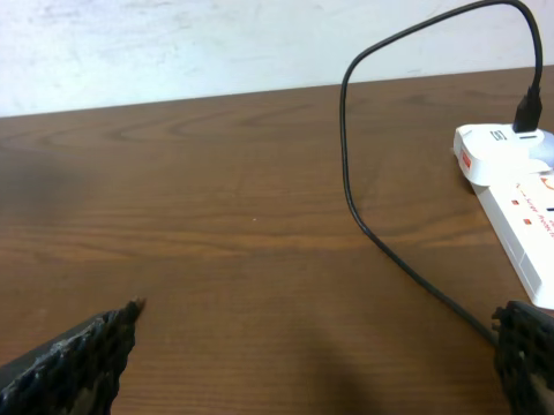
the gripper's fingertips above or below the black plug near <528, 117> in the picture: Below.
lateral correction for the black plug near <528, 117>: Right.
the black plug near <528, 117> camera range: 28.9 cm.
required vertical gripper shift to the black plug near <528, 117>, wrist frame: Up 1.4 cm.
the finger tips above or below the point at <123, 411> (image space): Above.
